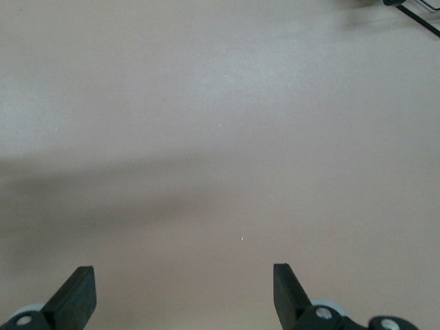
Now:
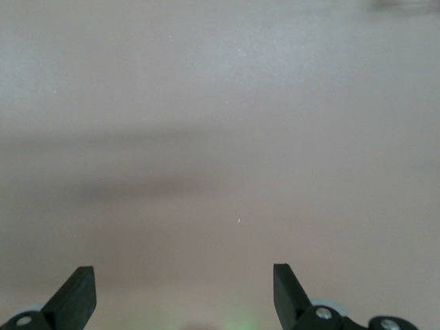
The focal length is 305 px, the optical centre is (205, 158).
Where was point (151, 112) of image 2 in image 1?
[149, 141]
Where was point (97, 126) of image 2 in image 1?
[98, 159]
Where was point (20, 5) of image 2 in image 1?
[21, 53]
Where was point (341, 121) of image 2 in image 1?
[329, 134]
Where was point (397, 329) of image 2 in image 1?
on the gripper
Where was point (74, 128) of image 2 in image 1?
[76, 163]
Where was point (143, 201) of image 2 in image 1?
[147, 227]
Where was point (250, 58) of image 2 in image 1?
[237, 82]
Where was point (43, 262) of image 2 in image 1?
hidden
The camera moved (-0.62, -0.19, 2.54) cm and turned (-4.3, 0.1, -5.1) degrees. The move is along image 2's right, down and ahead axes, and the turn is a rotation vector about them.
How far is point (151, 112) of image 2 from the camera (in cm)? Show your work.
In image 1: (149, 141)
Lens distortion: small
With the camera's turn undone = (149, 141) rotated by (4.3, -0.1, 5.1) degrees = (151, 113)
Parallax in y = 113 − 112 = 1 px, too small to triangulate
Depth by eye ≈ 57.7 cm
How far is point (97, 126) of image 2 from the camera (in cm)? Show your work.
In image 1: (98, 159)
Lens distortion: small
With the camera's turn undone = (98, 159) rotated by (4.3, -0.1, 5.1) degrees = (98, 126)
Parallax in x = 98 − 97 = 1 px, too small to triangulate
Depth by eye ≈ 58.5 cm
